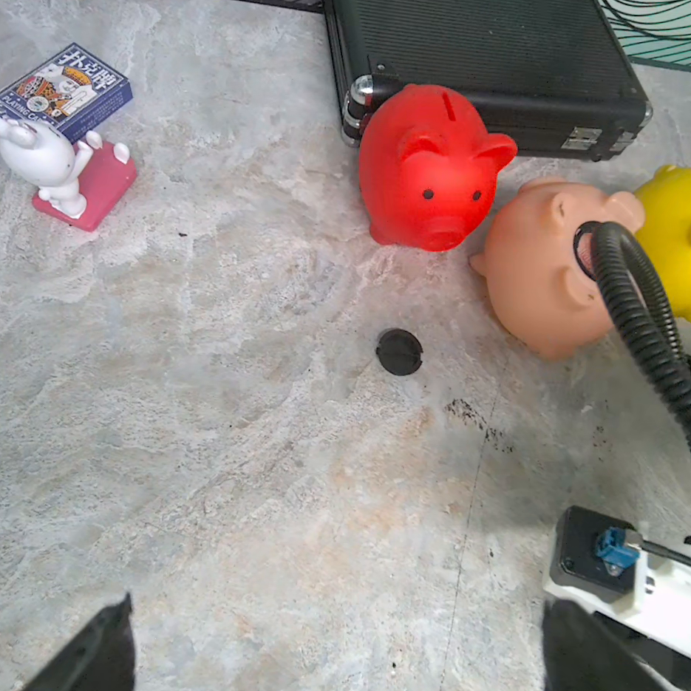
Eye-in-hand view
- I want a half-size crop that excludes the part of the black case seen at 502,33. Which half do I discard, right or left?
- Right
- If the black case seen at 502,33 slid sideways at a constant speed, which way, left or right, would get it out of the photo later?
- Left
